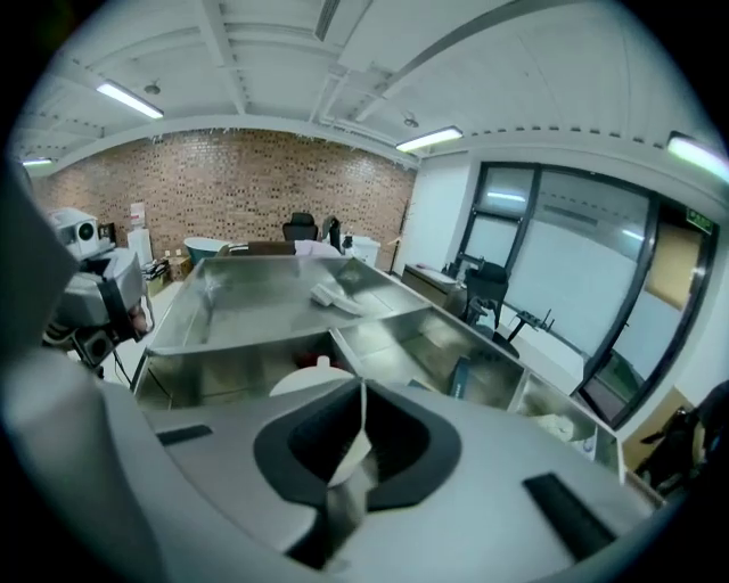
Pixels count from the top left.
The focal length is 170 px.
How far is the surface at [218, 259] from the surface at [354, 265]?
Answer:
41 cm.
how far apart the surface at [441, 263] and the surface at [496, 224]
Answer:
107 cm.
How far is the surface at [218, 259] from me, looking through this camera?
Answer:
36 cm.
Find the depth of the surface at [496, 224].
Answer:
210 cm.
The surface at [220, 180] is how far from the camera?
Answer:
210 cm.
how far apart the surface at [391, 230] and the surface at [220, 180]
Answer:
343 cm.
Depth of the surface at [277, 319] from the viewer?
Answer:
35 cm.
